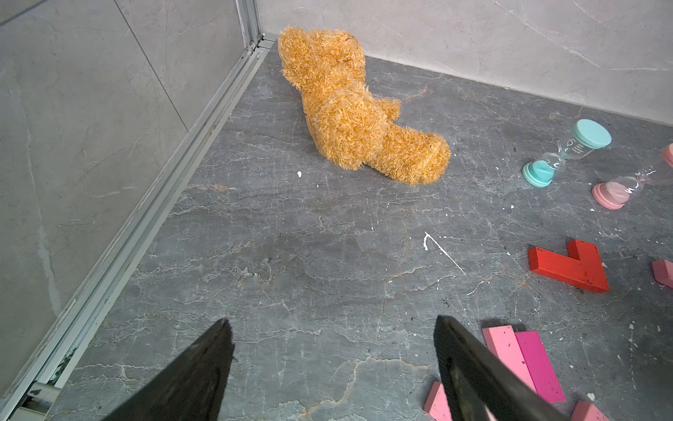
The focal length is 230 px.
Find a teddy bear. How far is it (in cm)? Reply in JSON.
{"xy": [356, 135], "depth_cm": 21.0}
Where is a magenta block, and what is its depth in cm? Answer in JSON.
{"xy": [543, 374], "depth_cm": 24.6}
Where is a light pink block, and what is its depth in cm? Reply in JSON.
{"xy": [501, 339], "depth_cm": 25.8}
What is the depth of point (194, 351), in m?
0.076
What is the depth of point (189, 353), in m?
0.075
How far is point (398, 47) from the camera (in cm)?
50.3
